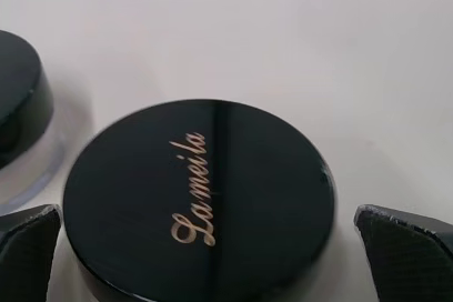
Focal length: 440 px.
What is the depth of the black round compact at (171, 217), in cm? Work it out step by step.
True span ≈ 4.8 cm
Edges: (69, 178), (314, 273)
Apparent span = √((314 − 69)² + (273 − 178)²) = 263 px
Depth = focal length × true span / apparent span = 440 × 4.8 / 263 = 8.0 cm
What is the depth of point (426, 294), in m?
0.072
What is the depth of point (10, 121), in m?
0.100
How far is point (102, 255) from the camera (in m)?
0.073
